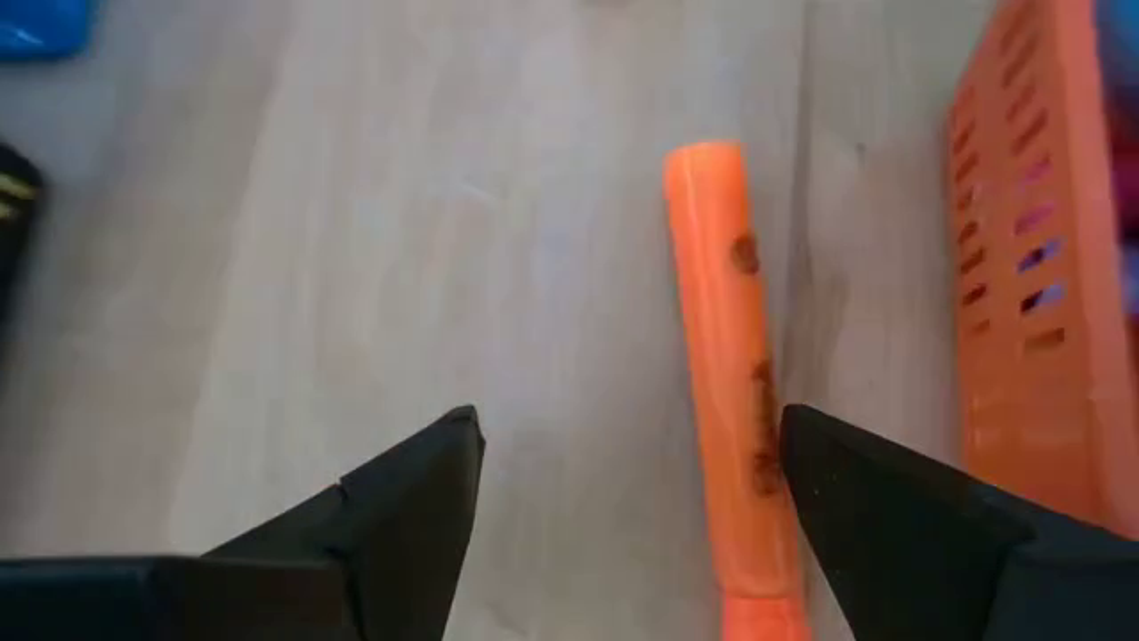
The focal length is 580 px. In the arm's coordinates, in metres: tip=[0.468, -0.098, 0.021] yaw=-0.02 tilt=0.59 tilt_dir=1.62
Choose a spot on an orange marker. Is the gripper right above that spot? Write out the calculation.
Orange marker: pixel (753, 533)
Where the gripper would land: (623, 433)
Error right in the picture ~ 0.024 m
Error up in the picture ~ -0.020 m
Picture right, in the arm's axes = (cos(yaw), sin(yaw)) = (cos(-0.02), sin(-0.02)) = (1.000, -0.020)
Picture up, in the arm's axes = (-sin(yaw), cos(yaw)) = (0.020, 1.000)
Move = error right * picture right + error up * picture up = 0.024 * (1.000, -0.020) + (-0.020) * (0.020, 1.000) = (0.024, -0.020) m
Target = tip + move = (0.468, -0.098) + (0.024, -0.020) = (0.492, -0.118) m
Length of the move = sqrt(0.024**2 + (-0.020)**2) = 0.031 m
Lined up (within 0.02 m)? 0.031 >= 0.02, so no
